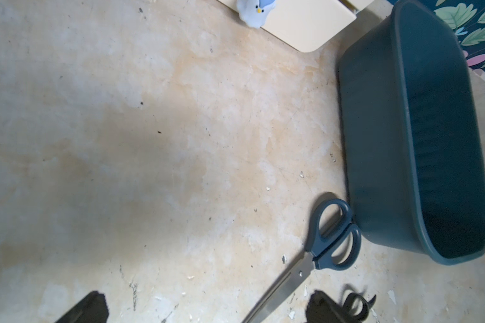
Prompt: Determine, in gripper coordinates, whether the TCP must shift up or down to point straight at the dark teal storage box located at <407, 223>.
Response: Down

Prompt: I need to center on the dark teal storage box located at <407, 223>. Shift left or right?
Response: Right

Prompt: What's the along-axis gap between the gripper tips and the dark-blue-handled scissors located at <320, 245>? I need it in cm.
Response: Roughly 9.2 cm

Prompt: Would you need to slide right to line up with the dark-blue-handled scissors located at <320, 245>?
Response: Yes

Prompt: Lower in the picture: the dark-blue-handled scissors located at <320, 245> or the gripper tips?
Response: The gripper tips

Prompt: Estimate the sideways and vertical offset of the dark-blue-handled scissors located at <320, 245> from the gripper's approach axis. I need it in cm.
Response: 10.4 cm right / 5.4 cm down

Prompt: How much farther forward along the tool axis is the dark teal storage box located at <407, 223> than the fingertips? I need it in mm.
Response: Roughly 85 mm

